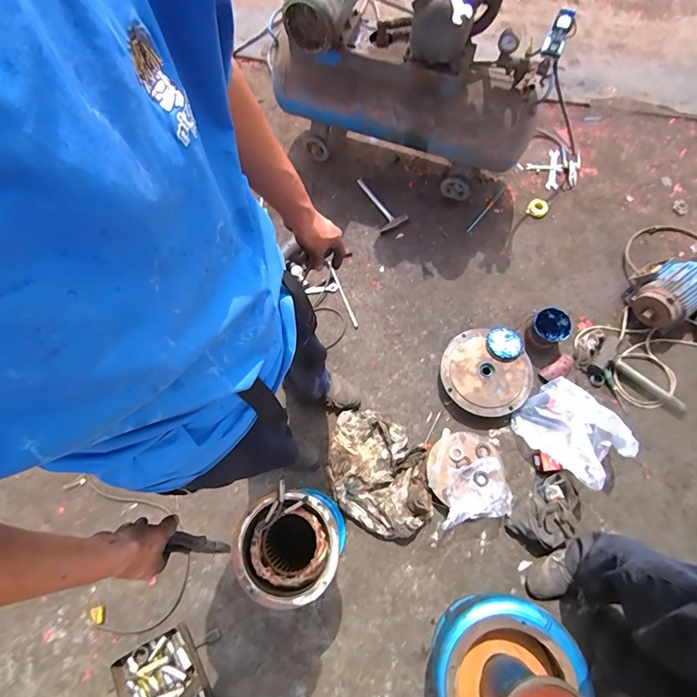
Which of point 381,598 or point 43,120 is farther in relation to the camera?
point 381,598

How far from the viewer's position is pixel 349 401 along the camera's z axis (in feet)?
4.353

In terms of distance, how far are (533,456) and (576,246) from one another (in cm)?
82.9

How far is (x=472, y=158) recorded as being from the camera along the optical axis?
1.366 meters

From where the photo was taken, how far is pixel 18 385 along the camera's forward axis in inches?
8.50

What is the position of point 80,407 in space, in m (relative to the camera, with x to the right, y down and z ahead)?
(-0.179, 0.039, 0.264)

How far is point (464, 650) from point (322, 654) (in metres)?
0.415

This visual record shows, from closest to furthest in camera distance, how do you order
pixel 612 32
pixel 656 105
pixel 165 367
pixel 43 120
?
pixel 43 120 < pixel 165 367 < pixel 656 105 < pixel 612 32

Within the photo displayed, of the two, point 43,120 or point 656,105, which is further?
point 656,105

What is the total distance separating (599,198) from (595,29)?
95.9 cm

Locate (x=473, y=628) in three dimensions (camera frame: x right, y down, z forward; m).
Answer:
(0.315, 0.707, 0.992)

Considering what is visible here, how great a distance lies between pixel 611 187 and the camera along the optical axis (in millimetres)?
1595

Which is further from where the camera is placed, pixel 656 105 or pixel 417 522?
pixel 656 105

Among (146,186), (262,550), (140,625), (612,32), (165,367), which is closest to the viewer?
(146,186)

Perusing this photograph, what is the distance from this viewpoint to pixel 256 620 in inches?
46.48

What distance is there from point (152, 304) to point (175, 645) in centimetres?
123.3

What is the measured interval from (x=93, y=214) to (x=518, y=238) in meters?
1.628

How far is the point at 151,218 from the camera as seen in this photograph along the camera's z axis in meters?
0.248

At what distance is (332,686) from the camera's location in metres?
1.120

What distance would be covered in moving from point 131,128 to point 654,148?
2.053m

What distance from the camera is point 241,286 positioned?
365 millimetres

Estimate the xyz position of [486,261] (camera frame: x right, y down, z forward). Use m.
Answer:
(0.530, -0.332, 1.510)

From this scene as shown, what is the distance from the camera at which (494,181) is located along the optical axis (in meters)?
1.613
